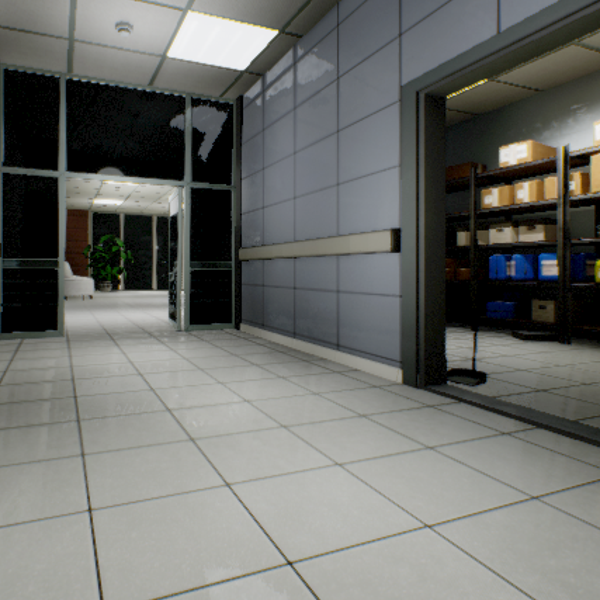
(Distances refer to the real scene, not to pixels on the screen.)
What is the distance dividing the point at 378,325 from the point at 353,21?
2627 mm

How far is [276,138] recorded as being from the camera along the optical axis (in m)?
5.18

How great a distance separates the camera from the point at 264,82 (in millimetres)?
5402

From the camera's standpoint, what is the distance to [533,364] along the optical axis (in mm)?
4371

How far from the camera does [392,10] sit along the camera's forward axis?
342 centimetres

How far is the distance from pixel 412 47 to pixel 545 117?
409 centimetres

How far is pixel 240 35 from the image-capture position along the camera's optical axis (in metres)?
4.47

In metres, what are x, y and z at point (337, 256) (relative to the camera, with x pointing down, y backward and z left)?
(-0.42, -4.17, -0.32)

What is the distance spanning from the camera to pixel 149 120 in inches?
222

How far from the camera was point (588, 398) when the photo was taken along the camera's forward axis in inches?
129

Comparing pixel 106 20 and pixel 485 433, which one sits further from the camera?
pixel 106 20

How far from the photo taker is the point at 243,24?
14.0 ft

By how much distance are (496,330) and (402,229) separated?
404cm

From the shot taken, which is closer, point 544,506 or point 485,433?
point 544,506

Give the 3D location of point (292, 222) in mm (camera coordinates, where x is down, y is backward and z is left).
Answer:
(-863, -4885, 102)

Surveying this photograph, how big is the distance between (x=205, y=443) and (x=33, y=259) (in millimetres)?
4195

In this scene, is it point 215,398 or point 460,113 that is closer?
point 215,398

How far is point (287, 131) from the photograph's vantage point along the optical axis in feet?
16.2

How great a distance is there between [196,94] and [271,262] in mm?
2678

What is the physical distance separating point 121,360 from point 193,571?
10.0 ft

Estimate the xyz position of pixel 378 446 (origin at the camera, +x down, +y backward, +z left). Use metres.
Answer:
(0.67, -2.24, -0.35)

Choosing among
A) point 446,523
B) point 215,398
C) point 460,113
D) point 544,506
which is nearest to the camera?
point 446,523

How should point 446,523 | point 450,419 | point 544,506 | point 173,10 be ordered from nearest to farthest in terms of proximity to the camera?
point 446,523 → point 544,506 → point 450,419 → point 173,10
